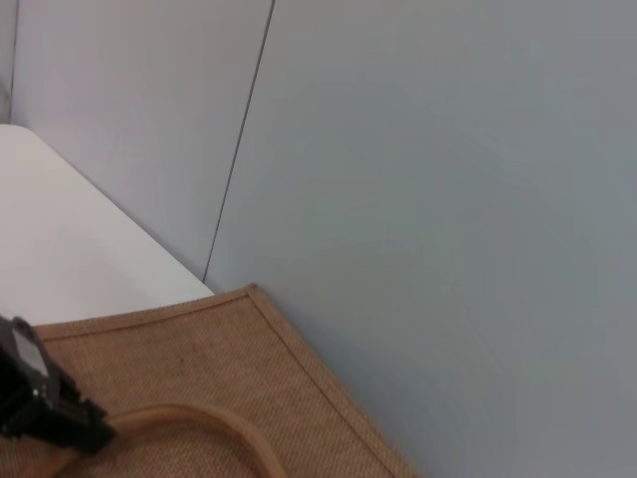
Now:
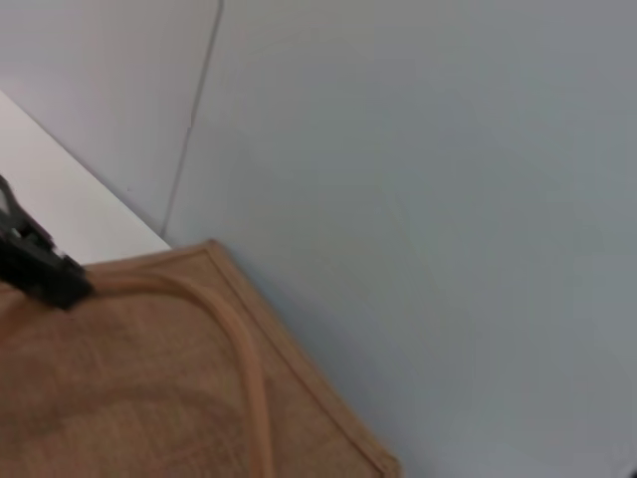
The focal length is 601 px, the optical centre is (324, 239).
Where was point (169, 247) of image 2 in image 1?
[212, 293]
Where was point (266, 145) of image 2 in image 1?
[305, 193]
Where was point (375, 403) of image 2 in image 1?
[423, 447]
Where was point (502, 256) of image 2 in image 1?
[548, 298]
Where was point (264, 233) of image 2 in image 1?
[305, 277]
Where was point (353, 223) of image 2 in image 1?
[395, 267]
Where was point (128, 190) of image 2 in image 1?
[171, 238]
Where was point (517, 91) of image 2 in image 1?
[555, 136]
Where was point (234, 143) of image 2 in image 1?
[274, 191]
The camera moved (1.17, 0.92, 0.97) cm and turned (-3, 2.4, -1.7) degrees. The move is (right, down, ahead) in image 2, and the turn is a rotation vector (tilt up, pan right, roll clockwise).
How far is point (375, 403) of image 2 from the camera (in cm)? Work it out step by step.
Match in image 1: (423, 447)
Lens distortion: small
Without the rotation = (423, 447) rotated by (3, -2.4, 1.7) degrees = (390, 414)
Disparity in x = 390 - 375 = 15 px
Pixels from centre = 390 - 324 = 66 px
Depth = (focal length * move right - pixels from centre * move ahead) / disparity = (601 * 1.17 - 66 * 0.97) / 15 = (703.17 - 64.02) / 15 = 639.15 / 15 = 42.6 cm
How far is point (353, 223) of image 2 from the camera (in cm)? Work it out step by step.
Match in image 1: (395, 267)
Lens distortion: small
Without the rotation = (395, 267) rotated by (3, -2.4, 1.7) degrees = (369, 237)
Disparity in x = 369 - 353 = 16 px
Pixels from centre = 369 - 324 = 45 px
Depth = (focal length * move right - pixels from centre * move ahead) / disparity = (601 * 1.17 - 45 * 0.97) / 16 = (703.17 - 43.65) / 16 = 659.52 / 16 = 41.2 cm
